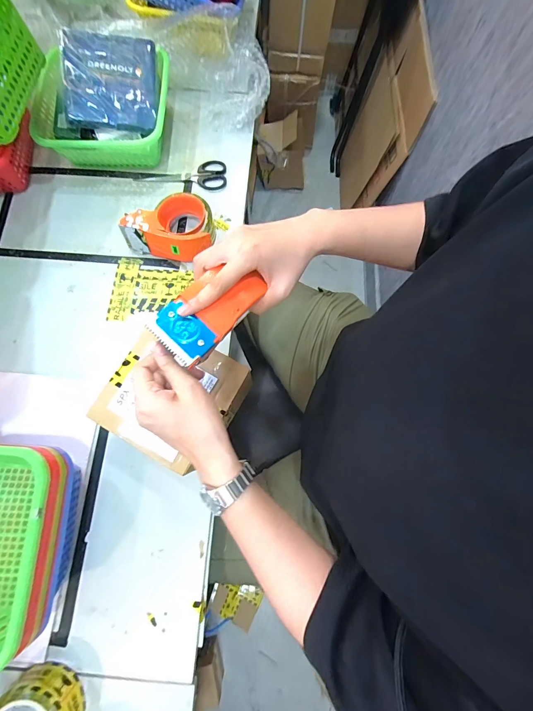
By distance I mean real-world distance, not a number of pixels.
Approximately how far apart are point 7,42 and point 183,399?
22.47 inches

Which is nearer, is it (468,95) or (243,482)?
(243,482)

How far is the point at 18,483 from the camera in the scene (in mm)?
432

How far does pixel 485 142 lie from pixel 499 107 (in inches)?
2.31

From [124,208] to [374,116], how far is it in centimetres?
112.8

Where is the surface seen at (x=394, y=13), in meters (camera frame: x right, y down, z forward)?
(0.417, -1.116, 1.054)

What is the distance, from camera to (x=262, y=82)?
59.0cm

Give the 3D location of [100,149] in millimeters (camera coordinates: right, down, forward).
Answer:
(-287, -355, 557)

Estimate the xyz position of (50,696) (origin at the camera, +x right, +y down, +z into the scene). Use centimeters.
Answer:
(-25.9, 40.9, 38.7)

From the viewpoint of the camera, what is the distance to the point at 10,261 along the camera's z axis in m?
0.572

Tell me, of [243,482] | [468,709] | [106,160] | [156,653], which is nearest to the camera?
[468,709]

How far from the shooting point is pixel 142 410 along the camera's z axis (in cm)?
28.1

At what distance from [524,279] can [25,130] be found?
0.749 meters

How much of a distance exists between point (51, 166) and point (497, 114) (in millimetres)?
861

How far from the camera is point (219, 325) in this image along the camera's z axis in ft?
1.026

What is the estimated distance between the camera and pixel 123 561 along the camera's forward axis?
18.13 inches

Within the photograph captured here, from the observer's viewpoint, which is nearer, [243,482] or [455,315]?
[455,315]

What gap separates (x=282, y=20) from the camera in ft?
3.416

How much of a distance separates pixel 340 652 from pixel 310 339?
398 mm

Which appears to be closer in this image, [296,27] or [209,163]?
[209,163]

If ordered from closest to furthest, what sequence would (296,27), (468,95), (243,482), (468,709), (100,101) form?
(468,709), (243,482), (100,101), (468,95), (296,27)

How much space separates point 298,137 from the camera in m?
1.265

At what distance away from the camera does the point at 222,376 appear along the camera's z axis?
0.417 metres
